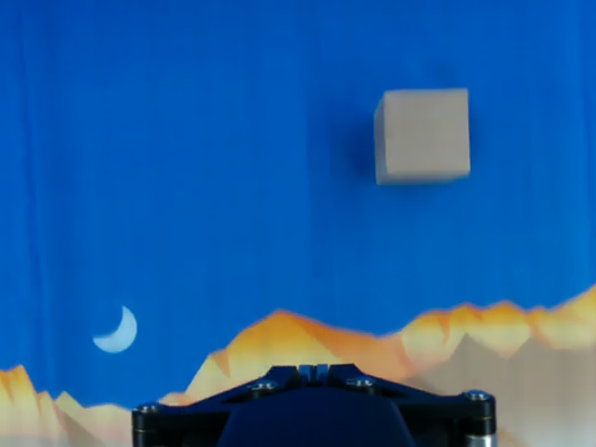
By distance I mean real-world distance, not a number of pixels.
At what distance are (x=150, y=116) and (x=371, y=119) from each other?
0.179 meters

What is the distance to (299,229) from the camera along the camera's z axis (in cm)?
45.1

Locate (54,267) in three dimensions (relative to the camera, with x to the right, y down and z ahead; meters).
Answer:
(-0.194, 0.035, 0.456)

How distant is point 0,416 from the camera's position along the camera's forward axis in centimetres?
43.7

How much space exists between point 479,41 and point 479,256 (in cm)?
17.5

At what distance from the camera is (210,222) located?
45.6cm

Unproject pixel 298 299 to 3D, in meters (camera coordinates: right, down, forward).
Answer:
(0.000, 0.060, 0.439)

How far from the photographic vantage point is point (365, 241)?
0.441 m

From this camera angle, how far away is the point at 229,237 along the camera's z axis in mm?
454

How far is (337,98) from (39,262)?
0.273 m

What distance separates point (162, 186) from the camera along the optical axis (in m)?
0.458

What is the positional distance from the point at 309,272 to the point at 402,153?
0.395 ft

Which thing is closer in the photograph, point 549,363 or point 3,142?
point 549,363

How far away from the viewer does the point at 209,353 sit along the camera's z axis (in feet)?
1.433

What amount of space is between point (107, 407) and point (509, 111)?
392 millimetres

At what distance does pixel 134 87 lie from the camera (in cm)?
46.2

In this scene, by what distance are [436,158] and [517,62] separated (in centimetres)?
13.0

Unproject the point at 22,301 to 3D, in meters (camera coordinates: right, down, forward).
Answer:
(-0.217, 0.061, 0.453)

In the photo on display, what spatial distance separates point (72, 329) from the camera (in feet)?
1.465
